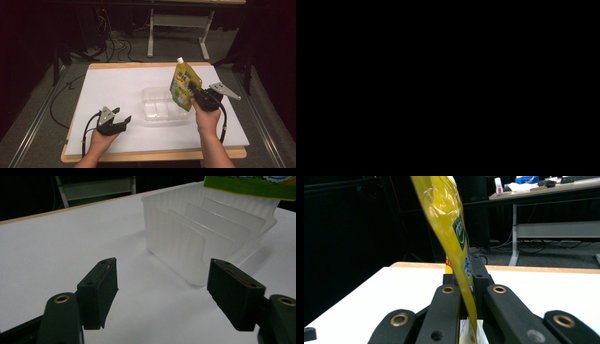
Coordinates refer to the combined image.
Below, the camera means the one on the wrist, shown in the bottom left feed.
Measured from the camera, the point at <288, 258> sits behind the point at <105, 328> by 11 centimetres.
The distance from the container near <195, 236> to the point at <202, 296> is 9 centimetres.
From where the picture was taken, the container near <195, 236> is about 17 centimetres away.
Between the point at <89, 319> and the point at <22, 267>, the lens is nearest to the point at <89, 319>.
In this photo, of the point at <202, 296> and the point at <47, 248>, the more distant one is the point at <47, 248>.
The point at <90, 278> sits 7 centimetres from the camera.
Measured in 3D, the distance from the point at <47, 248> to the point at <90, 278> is 25 centimetres.
